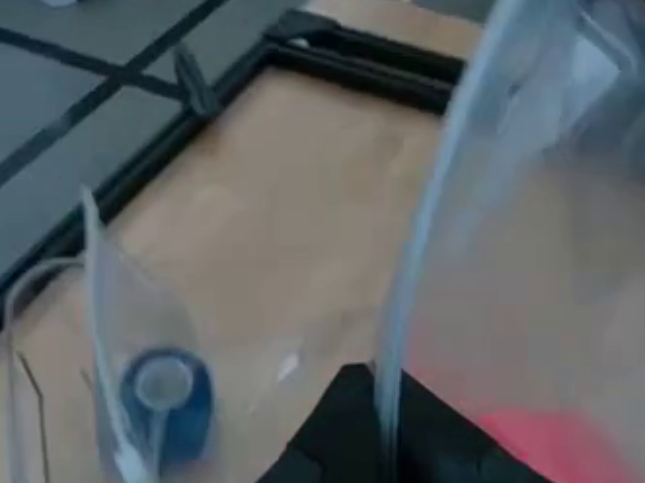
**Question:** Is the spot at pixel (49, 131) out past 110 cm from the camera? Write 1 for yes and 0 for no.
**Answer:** 1

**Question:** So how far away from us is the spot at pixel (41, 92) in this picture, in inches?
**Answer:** 76.9

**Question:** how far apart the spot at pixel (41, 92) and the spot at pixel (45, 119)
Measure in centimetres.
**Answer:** 14.1

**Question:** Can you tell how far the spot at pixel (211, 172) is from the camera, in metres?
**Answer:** 0.547

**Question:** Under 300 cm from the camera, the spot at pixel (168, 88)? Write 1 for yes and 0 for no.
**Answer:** 1

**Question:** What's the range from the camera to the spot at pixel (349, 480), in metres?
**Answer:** 0.064

